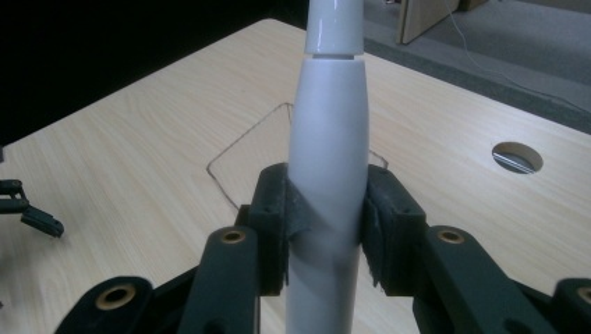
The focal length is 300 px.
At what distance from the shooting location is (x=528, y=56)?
4.632 ft

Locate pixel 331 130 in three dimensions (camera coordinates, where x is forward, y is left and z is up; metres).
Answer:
(0.083, -0.010, 0.010)

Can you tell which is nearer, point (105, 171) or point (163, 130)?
point (105, 171)

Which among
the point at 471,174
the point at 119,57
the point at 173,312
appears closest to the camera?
the point at 173,312

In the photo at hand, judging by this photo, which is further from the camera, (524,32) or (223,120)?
(524,32)

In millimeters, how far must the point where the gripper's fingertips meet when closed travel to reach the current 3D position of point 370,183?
25

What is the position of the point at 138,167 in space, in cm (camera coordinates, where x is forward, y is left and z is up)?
(39.7, 20.5, 0.0)

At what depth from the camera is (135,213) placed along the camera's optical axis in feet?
1.134

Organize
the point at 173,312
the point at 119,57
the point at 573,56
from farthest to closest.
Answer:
the point at 573,56 > the point at 119,57 > the point at 173,312

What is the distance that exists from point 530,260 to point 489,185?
8.4 centimetres

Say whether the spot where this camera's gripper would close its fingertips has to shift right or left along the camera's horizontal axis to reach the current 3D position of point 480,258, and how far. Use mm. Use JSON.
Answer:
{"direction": "right", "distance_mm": 30}

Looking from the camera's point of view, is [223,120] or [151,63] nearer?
[223,120]

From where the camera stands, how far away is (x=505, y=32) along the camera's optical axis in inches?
61.30

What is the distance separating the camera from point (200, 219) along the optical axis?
13.04 inches

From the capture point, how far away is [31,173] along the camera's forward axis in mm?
416

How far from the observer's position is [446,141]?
36.7cm

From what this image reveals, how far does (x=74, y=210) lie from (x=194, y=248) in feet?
0.570

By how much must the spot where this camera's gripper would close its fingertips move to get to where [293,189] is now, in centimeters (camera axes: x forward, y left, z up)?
(-2.2, 0.9, 0.2)

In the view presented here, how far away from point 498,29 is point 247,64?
5.436 ft

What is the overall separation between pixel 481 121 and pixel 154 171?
1.386 feet

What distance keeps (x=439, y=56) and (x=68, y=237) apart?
163.5 cm

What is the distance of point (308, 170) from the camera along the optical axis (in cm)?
8.7

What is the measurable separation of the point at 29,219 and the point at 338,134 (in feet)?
1.209

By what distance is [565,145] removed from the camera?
342mm

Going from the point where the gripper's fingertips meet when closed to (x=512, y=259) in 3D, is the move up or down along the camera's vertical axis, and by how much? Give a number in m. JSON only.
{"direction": "down", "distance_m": 0.074}

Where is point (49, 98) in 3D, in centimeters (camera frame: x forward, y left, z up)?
(56.2, 45.8, 13.1)

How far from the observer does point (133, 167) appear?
1.307ft
